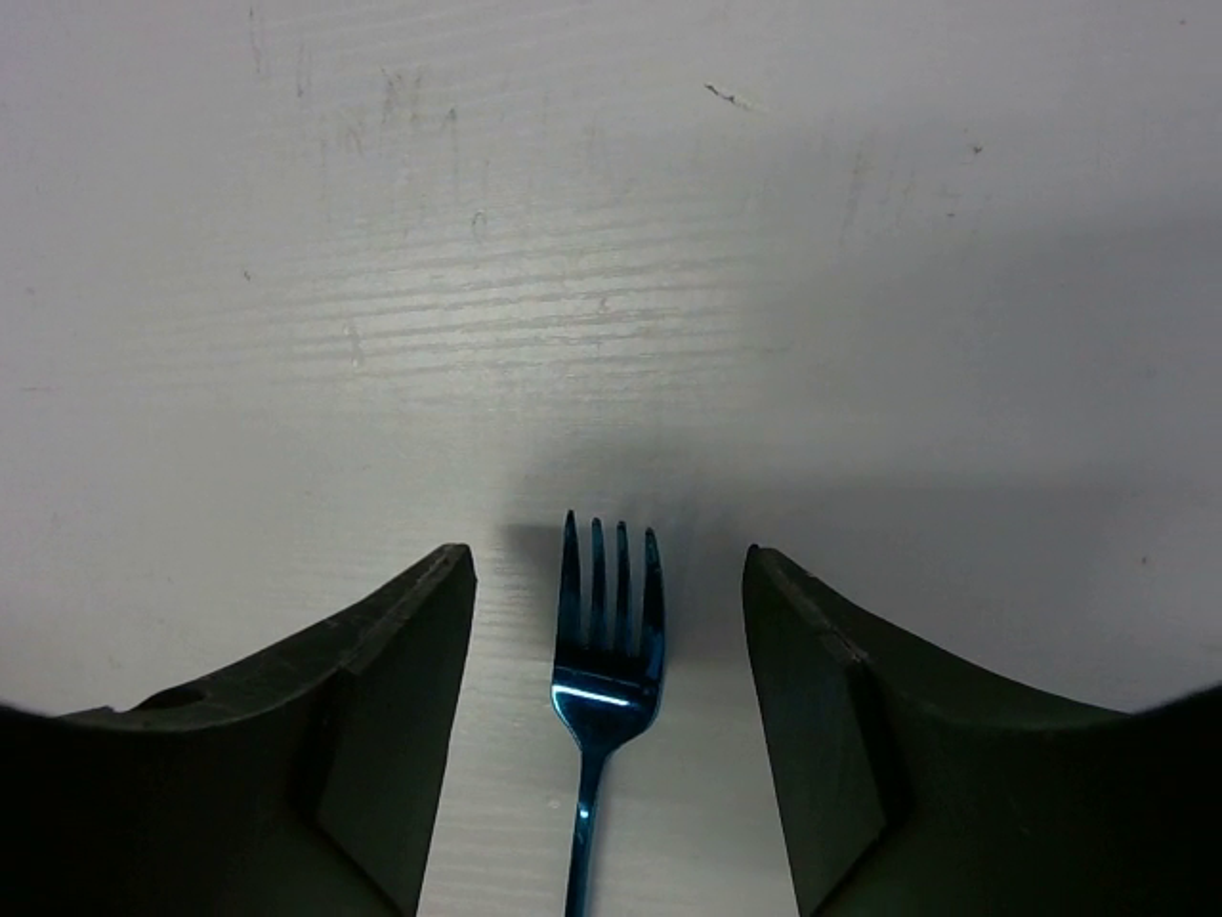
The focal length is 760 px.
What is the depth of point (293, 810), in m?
0.068
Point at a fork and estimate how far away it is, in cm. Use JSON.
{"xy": [604, 679], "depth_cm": 16.0}
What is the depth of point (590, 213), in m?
0.149
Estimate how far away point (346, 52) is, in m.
0.154
